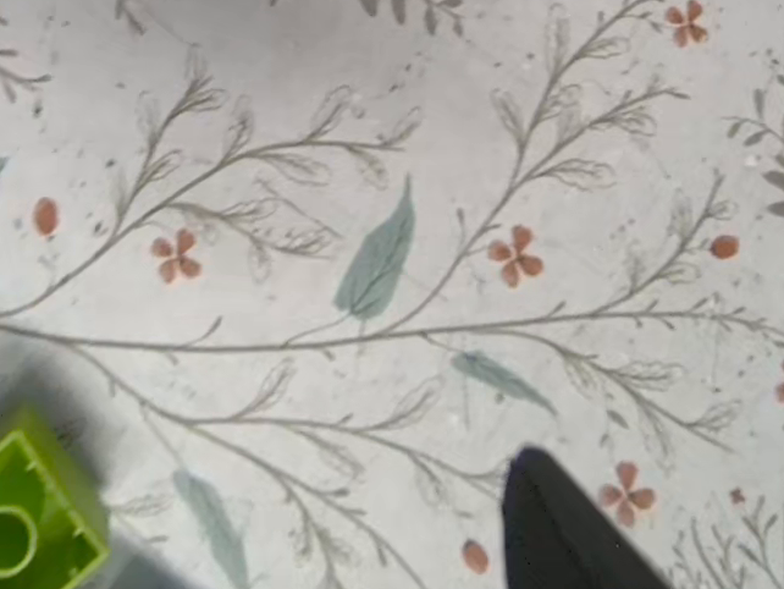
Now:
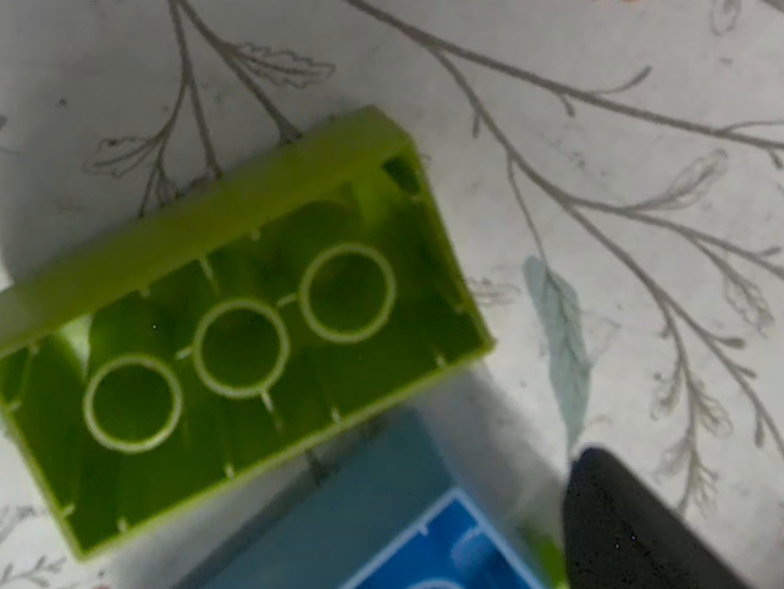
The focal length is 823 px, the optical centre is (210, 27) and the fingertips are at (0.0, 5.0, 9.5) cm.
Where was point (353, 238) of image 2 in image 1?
[0, 502]
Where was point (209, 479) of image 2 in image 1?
out of view
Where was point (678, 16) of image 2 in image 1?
[229, 278]
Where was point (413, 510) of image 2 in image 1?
out of view
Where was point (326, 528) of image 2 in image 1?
out of view
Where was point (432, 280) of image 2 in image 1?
[59, 518]
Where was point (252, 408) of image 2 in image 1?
out of view
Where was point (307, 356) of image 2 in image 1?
out of view
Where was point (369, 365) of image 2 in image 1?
[34, 588]
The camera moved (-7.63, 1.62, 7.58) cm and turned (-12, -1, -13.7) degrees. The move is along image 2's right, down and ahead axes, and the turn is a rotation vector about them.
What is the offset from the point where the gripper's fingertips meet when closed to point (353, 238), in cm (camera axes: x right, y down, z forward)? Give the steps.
Match in image 1: (0, 502)
Lens distortion: small
With the camera's turn undone = (0, 502) rotated by (12, 1, 13.7) degrees = (-46, 240)
Parallax in x = -46 - 353 = -399 px
Pixels from centre = -46 - 210 = -256 px
Depth = (focal length * move right - pixels from centre * move ahead) / parallax = (823 * (-7.63) - (-256) * 7.58) / (-399) = (-6279.49 - (-1940.48)) / (-399) = -4339.01 / (-399) = 10.9 cm
Right of the camera ≈ 1.9 cm
Down from the camera ≈ 2.6 cm
From the fingertips = (right, down, depth) - fingertips = (1.9, 2.6, 10.9) - (0.0, 5.0, 9.5) = (1.9, -2.4, 1.4) cm
Between the fingers? no
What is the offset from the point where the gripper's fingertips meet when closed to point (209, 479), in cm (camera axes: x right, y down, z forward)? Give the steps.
Match in image 1: out of view, so can't triangulate
Estimated depth ≈ 11.3 cm
Right of the camera ≈ 0.0 cm
Down from the camera ≈ 5.8 cm
From the fingertips = (right, down, depth) - fingertips = (0.0, 5.8, 11.3) - (0.0, 5.0, 9.5) = (0.0, 0.8, 1.8) cm
Between the fingers? maybe
